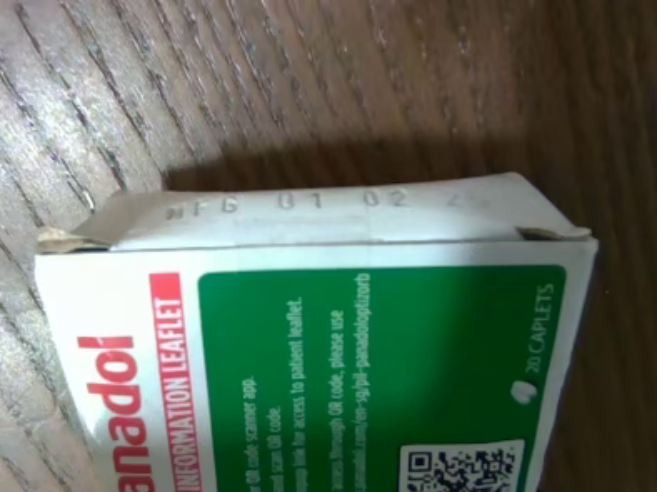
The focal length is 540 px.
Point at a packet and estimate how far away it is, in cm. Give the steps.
Position in the image: (312, 334)
Endpoints: (77, 408), (561, 383)
Size in pixels = √((561 − 77)² + (408 − 383)²) = 485 px
True size ≈ 4.8 cm
Depth = focal length × true size ÷ size in pixels = 540 × 4.8 ÷ 485 = 5.3 cm
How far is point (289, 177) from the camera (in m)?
0.076
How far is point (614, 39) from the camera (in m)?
0.069
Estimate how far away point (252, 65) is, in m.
0.070
